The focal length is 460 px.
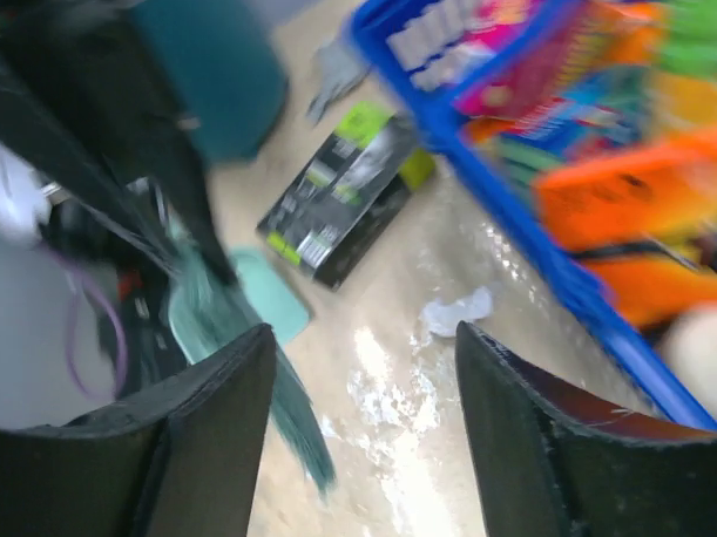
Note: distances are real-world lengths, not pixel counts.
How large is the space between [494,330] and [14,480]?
415mm

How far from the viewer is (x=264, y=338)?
0.427ft

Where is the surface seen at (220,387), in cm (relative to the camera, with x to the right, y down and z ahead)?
(-2.8, 2.4, 9.3)

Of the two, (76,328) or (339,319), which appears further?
(76,328)

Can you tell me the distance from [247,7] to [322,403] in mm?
431

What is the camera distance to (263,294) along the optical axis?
53.2cm

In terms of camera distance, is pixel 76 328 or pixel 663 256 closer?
pixel 663 256

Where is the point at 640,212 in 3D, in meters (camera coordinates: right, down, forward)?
(0.165, -0.033, 0.265)

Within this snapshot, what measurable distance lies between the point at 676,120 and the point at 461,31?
17.0 centimetres

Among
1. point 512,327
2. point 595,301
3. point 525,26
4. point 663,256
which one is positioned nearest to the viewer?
point 595,301

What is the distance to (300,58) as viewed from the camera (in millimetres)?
630

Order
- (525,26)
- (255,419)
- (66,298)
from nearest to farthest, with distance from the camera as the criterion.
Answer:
(255,419) → (525,26) → (66,298)

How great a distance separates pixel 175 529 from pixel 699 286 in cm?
30.1

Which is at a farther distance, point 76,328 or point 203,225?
point 76,328

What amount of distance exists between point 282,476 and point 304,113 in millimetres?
430

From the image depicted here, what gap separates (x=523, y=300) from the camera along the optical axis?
423 millimetres

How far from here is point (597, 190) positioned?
273mm

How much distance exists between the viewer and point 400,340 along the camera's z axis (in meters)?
0.456

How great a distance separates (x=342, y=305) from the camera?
49.2cm

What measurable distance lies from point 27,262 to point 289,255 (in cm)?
48.7

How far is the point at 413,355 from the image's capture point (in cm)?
44.6

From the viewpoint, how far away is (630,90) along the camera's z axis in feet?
1.071

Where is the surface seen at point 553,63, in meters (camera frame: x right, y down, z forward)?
(0.156, -0.164, 0.366)
